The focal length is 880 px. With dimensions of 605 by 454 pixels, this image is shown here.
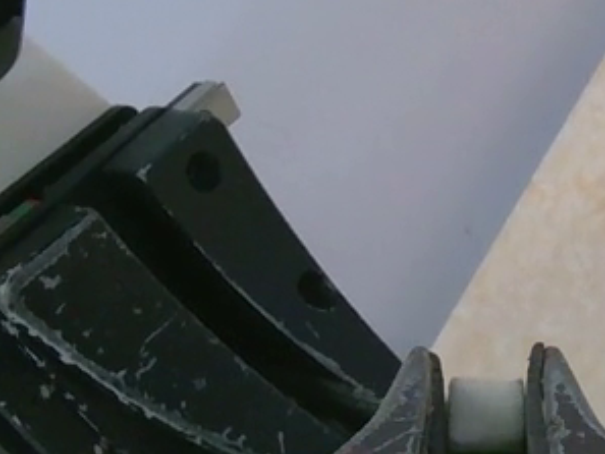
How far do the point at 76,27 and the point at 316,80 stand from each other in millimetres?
181

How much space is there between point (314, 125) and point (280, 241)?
1.908 ft

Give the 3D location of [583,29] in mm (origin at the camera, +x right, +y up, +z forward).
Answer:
(260, 186, 793)

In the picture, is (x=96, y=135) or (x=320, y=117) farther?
(x=320, y=117)

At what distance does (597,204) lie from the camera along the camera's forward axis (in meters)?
0.660

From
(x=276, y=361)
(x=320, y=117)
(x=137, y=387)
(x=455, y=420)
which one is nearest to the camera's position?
(x=455, y=420)

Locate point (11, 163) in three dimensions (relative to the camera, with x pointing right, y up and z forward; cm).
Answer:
(-5.2, 1.2, 18.1)

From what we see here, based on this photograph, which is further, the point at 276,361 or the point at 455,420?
the point at 276,361

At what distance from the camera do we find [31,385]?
0.172 meters

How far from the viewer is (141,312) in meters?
0.168

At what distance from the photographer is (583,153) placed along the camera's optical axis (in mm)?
707

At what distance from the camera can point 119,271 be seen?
0.167 meters

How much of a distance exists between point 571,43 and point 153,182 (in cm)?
69.9

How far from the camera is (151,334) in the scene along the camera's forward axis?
6.60 inches

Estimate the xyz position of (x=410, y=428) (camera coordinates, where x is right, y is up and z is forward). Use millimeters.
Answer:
(13, -24, 104)

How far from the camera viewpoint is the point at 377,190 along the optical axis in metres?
0.784

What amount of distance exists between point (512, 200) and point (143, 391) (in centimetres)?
69.1

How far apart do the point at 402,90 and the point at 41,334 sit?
0.637 metres

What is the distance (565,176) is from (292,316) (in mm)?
582

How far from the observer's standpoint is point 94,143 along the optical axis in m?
0.188

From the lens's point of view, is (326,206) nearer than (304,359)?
No

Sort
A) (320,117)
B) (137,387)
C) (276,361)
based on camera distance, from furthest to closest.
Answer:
(320,117)
(276,361)
(137,387)

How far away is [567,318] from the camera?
62.7 centimetres
